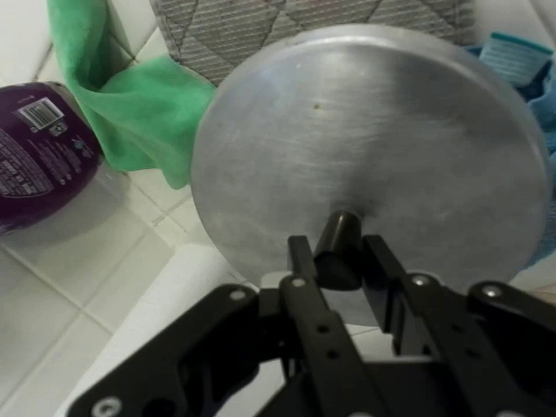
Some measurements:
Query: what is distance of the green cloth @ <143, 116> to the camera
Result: 28.7cm
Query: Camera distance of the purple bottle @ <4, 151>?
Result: 29.6cm
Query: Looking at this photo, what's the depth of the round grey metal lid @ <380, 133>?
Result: 15.7cm
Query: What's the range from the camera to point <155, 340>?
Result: 10.0cm
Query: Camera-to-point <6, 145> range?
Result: 29.8cm
